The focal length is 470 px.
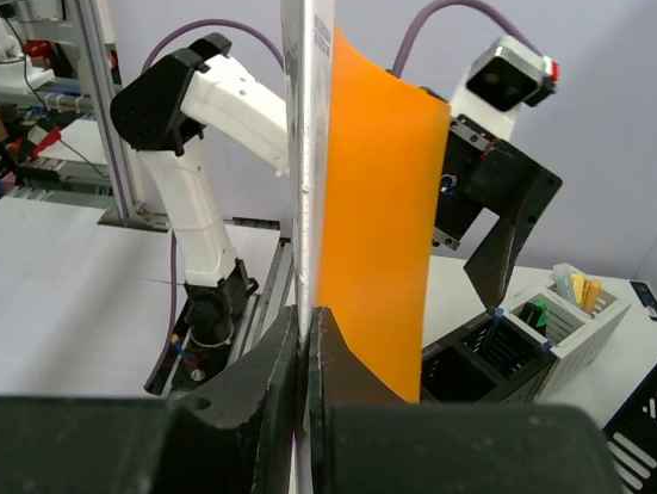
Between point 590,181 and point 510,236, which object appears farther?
point 590,181

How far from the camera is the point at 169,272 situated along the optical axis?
0.848 meters

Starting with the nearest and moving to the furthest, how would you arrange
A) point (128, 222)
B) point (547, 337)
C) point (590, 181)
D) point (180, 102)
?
point (180, 102)
point (547, 337)
point (590, 181)
point (128, 222)

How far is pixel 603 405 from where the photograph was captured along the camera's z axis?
27.04 inches

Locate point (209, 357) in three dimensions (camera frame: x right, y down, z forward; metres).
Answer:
(-0.177, 0.164, 0.689)

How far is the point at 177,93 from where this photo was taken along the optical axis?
45.3 centimetres

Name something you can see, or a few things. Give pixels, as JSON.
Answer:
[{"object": "orange sheet", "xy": [376, 208]}]

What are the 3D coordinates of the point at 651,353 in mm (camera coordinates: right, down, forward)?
(547, 181, 776)

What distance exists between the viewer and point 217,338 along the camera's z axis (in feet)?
2.265

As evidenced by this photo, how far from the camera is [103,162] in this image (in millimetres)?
1029

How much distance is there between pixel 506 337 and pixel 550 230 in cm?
38.1

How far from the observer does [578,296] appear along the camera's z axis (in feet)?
2.293

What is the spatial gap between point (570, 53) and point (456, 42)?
0.175 metres

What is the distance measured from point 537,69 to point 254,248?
660mm

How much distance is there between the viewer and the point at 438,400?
646mm

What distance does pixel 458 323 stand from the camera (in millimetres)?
797

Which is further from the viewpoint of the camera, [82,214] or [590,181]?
[82,214]

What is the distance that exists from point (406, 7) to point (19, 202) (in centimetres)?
86.1
